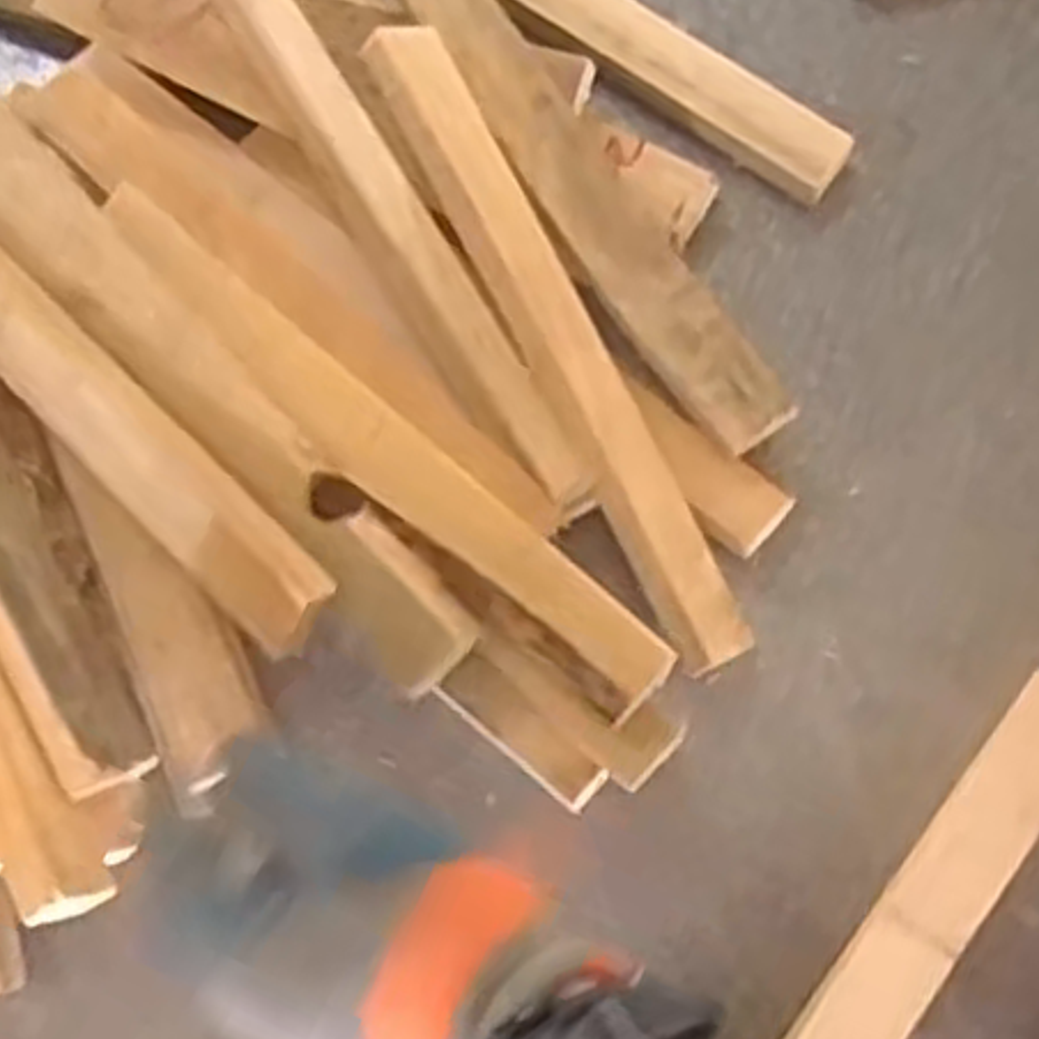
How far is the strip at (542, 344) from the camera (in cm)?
58.5
